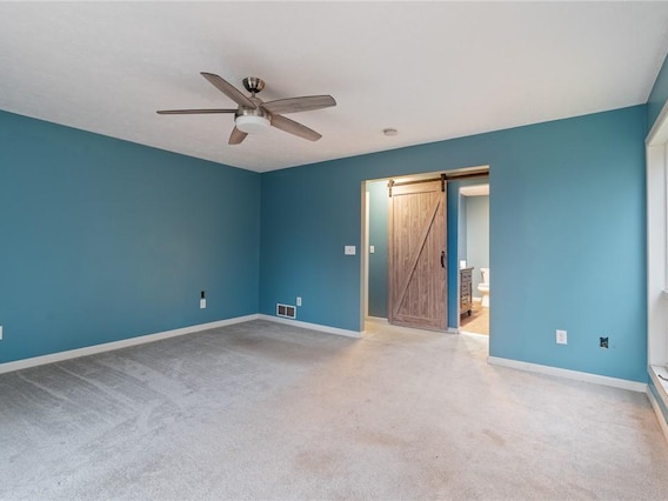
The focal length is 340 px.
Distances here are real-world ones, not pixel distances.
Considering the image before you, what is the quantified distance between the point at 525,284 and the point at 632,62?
192 centimetres

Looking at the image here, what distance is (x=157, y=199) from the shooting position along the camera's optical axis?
4292mm

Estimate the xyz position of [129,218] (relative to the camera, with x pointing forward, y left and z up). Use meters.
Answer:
(4.04, 2.42, 0.38)

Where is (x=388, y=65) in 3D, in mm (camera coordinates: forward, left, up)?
(2275, -364, 1235)

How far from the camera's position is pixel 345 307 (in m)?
4.65

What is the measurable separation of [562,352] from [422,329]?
78.0 inches

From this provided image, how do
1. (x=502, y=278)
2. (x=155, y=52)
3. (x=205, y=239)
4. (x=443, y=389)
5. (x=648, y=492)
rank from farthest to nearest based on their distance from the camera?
1. (x=205, y=239)
2. (x=502, y=278)
3. (x=443, y=389)
4. (x=155, y=52)
5. (x=648, y=492)

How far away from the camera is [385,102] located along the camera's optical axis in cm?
286

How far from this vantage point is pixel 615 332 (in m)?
2.94

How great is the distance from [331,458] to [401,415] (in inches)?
27.4

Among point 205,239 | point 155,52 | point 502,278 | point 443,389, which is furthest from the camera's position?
point 205,239

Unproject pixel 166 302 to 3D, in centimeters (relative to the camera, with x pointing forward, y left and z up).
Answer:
(440, 217, -68)

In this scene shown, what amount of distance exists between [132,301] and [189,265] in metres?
0.85

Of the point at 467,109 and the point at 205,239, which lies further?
the point at 205,239

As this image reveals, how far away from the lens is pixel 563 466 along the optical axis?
1.83m

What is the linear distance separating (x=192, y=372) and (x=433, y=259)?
3.41m

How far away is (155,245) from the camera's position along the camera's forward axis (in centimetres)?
430

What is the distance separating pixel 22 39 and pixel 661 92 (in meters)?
4.08

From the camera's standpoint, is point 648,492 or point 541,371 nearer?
point 648,492

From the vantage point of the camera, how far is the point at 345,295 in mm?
4653

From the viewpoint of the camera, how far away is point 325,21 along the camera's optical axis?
1842 mm

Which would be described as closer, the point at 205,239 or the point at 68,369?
the point at 68,369

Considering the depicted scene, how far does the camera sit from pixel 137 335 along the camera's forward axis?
410 centimetres
